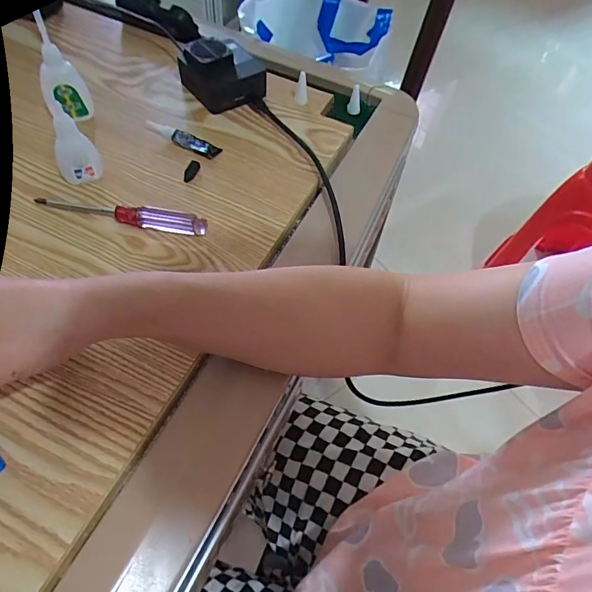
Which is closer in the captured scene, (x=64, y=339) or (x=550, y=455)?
(x=64, y=339)

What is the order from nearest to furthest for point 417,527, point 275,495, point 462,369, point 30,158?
point 462,369 < point 417,527 < point 30,158 < point 275,495

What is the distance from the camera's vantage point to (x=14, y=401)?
0.992ft

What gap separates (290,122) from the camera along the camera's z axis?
1.591ft

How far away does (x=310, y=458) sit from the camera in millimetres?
482

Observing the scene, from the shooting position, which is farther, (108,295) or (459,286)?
(459,286)

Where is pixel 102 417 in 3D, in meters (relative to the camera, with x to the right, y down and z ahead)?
(-0.131, 0.082, 0.301)

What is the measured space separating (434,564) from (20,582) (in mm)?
260

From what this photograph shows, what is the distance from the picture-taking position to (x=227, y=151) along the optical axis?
0.454 m

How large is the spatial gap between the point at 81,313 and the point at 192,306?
62 millimetres

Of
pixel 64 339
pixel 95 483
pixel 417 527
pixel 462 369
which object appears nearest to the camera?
pixel 64 339

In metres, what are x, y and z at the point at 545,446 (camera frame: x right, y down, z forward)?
(0.164, 0.099, 0.293)

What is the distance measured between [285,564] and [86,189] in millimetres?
450

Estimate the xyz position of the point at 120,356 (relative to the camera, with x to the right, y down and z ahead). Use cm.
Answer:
(-12.8, 4.4, 32.6)

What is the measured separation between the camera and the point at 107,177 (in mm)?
425

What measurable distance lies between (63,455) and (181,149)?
300mm

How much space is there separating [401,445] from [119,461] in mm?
318

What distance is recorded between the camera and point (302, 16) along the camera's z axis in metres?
0.746

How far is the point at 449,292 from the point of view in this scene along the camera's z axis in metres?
0.316

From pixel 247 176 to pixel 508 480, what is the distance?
0.337 m

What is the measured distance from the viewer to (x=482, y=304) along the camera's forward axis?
0.985 ft

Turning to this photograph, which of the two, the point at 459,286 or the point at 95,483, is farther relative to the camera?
the point at 459,286

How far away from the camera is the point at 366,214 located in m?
0.660
